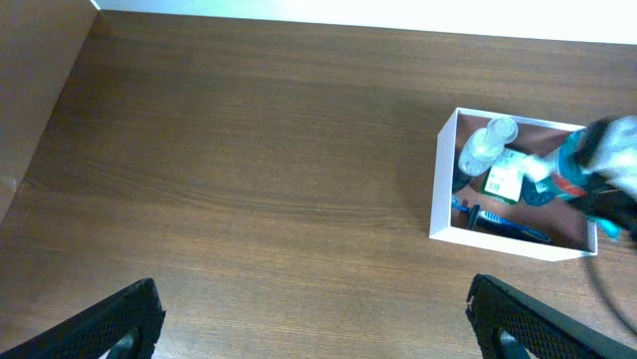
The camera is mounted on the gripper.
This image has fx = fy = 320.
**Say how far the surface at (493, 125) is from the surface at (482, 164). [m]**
0.063 metres

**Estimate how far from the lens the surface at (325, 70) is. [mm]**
639 millimetres

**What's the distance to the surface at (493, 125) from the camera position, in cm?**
40.8 centimetres

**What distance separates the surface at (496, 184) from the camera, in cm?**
52.2 centimetres

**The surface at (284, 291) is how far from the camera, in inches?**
19.7 inches

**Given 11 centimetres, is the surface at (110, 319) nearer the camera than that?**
yes

